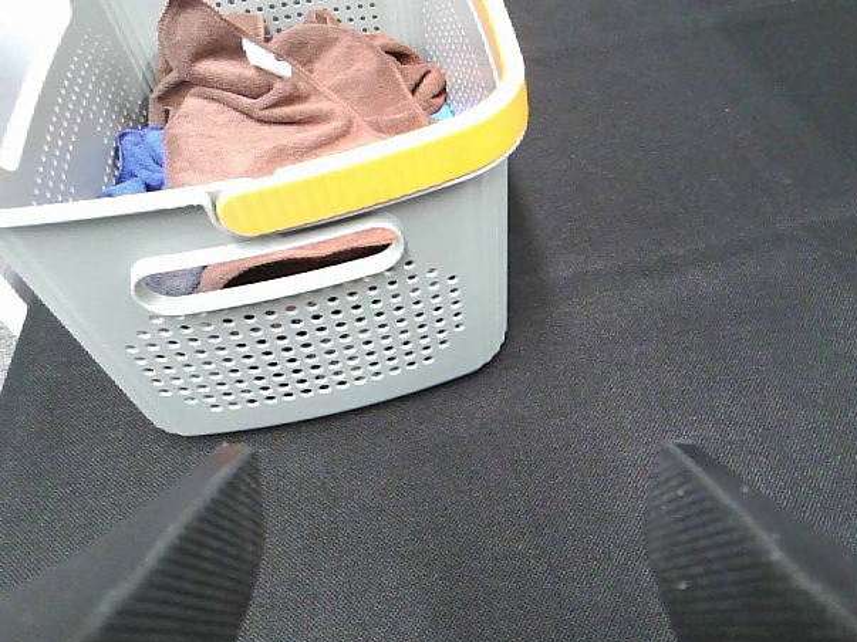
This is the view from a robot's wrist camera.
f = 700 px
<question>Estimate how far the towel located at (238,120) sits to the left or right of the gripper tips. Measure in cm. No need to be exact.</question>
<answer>Just about 14cm to the left.</answer>
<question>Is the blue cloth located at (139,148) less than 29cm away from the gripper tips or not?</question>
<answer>no</answer>
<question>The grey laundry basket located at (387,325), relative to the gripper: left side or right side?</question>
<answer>Left, as far as I can tell.</answer>
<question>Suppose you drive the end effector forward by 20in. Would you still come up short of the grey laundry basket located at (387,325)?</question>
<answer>no</answer>
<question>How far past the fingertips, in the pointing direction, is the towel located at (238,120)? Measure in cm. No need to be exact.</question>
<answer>That'd be 40cm.</answer>
